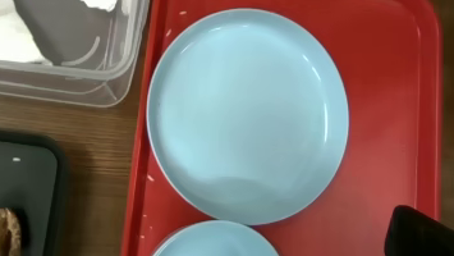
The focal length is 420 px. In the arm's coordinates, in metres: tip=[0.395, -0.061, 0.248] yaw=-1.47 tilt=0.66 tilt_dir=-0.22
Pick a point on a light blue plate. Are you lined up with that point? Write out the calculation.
Light blue plate: at (248, 122)
Going straight down, the gripper lands at: (113, 169)
Error right in the picture ≈ 0.118 m
Error up in the picture ≈ 0.041 m
Picture right, in the arm's axes = (cos(yaw), sin(yaw)) = (cos(-1.47), sin(-1.47)) = (0.101, -0.995)
Picture up, in the arm's axes = (-sin(yaw), cos(yaw)) = (0.995, 0.101)
Move = error right * picture right + error up * picture up = 0.118 * (0.101, -0.995) + 0.041 * (0.995, 0.101) = (0.053, -0.113) m
Target = tip + move = (0.395, -0.061) + (0.053, -0.113) = (0.448, -0.174) m
Length of the move = sqrt(0.053^2 + (-0.113)^2) = 0.125 m
Lined up (within 0.02 m)? 0.125 >= 0.02, so no
